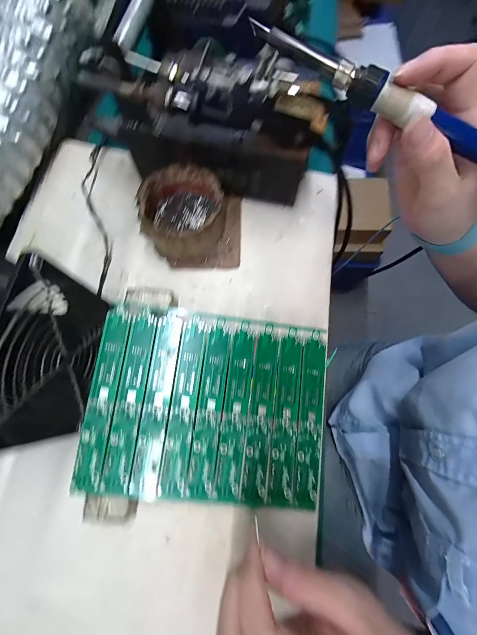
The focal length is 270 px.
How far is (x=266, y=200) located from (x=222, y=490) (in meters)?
0.287

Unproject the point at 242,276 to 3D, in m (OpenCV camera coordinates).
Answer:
(0.004, -0.043, 0.282)

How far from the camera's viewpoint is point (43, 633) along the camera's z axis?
7.82 inches

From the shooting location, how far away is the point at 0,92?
254 millimetres

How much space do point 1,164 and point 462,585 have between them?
19.60 inches

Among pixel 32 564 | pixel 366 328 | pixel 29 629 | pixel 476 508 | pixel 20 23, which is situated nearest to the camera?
pixel 476 508

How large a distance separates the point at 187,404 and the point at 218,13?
0.388 m

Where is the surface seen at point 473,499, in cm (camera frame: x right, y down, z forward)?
(15.9, 12.3, 18.1)

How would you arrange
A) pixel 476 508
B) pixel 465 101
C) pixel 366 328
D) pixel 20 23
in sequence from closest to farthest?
pixel 465 101 < pixel 476 508 < pixel 20 23 < pixel 366 328

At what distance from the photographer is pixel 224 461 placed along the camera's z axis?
0.217 metres

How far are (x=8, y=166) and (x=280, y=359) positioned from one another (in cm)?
32.9

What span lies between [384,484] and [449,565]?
146mm

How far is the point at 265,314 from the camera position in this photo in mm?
274

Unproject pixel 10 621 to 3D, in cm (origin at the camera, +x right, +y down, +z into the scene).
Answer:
(-17.3, 23.1, 20.4)

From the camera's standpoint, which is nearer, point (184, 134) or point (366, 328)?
point (184, 134)

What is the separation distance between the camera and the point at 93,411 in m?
0.212

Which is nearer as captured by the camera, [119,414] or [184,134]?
[119,414]

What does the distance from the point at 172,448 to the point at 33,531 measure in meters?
0.163

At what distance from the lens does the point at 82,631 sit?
0.199 m

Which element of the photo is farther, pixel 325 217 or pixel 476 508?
pixel 325 217

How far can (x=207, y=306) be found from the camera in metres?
0.277

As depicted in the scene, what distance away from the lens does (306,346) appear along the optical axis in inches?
9.47

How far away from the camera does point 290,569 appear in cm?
15.1
